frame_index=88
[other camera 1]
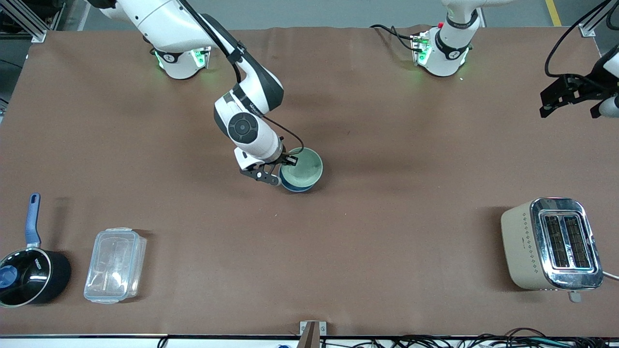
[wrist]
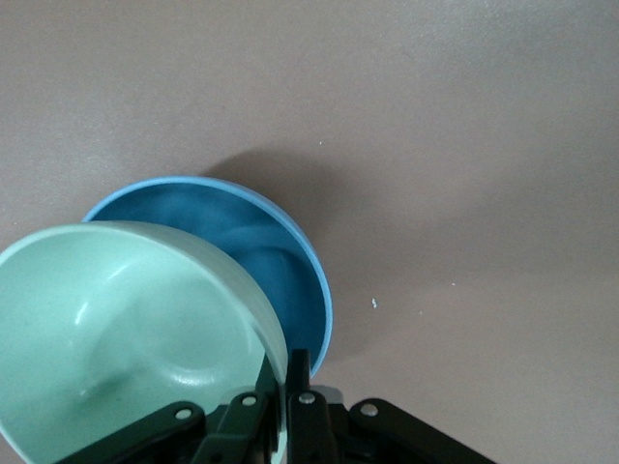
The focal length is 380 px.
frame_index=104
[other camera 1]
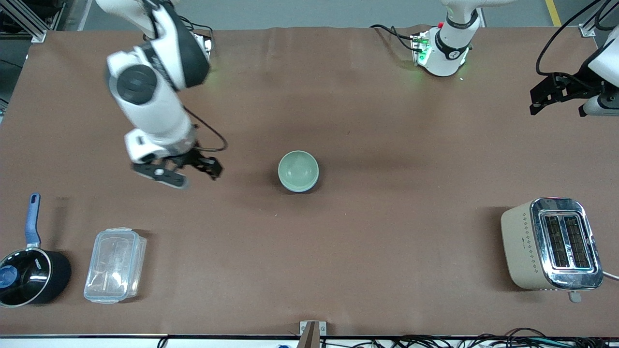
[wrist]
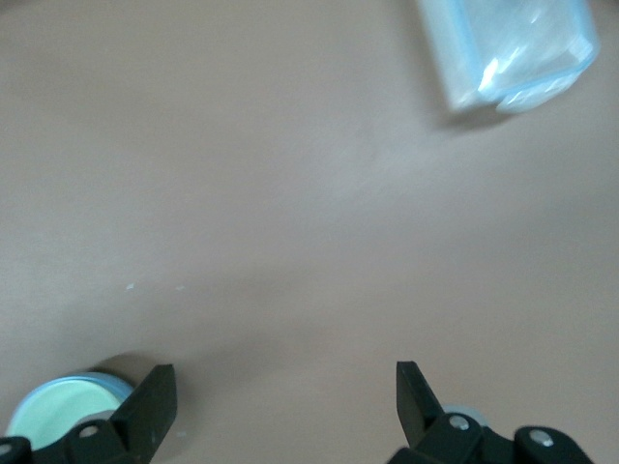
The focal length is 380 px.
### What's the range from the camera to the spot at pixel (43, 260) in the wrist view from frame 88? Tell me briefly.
14.1 centimetres or so.

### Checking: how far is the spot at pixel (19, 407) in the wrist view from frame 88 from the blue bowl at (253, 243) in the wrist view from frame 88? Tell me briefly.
About 11.9 centimetres.

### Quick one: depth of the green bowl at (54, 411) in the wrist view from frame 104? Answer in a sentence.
I'd estimate 39.3 centimetres.

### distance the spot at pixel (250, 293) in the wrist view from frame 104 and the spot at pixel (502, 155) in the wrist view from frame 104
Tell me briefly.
34.1 centimetres or so.

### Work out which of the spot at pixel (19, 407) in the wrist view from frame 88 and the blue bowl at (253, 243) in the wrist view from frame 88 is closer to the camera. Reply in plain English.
The spot at pixel (19, 407) in the wrist view from frame 88, it seems.

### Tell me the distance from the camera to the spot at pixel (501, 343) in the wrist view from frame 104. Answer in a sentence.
The camera is 44.5 centimetres from the spot at pixel (501, 343) in the wrist view from frame 104.

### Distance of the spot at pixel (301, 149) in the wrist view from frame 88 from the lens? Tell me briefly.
20.2 centimetres from the camera.

